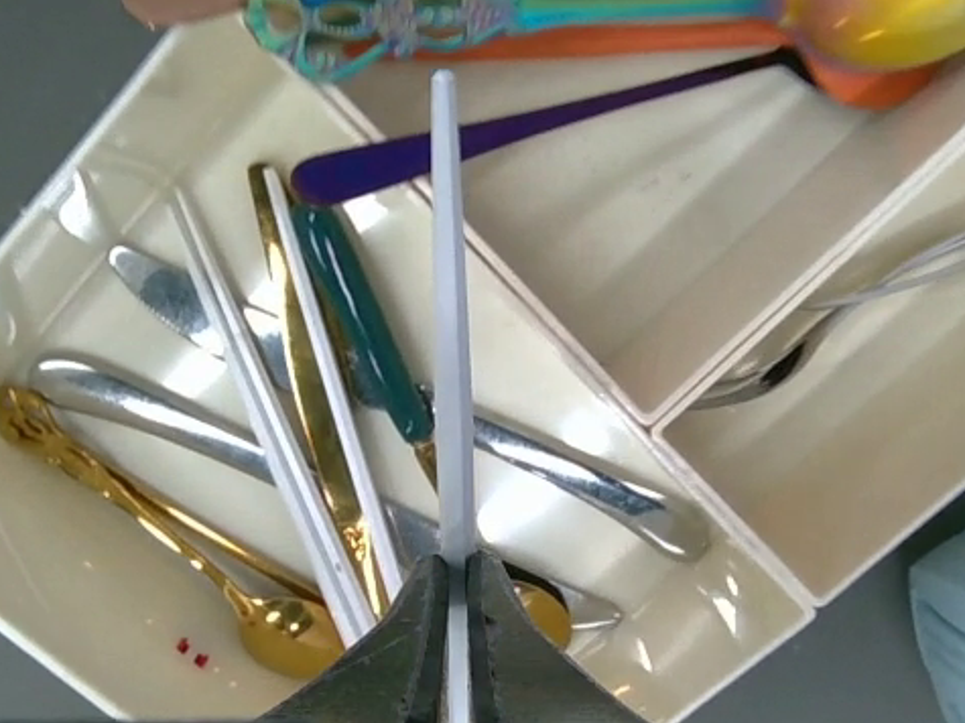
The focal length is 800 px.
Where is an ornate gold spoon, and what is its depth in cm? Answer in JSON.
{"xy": [289, 632], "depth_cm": 28.7}
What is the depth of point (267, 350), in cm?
26.5
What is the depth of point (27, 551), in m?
0.246
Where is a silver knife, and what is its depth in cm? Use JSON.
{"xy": [665, 520], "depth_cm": 28.7}
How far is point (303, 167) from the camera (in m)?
0.176
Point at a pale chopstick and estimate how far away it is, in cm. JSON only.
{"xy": [334, 575], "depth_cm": 28.3}
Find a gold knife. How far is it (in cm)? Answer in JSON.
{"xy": [307, 386], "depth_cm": 26.5}
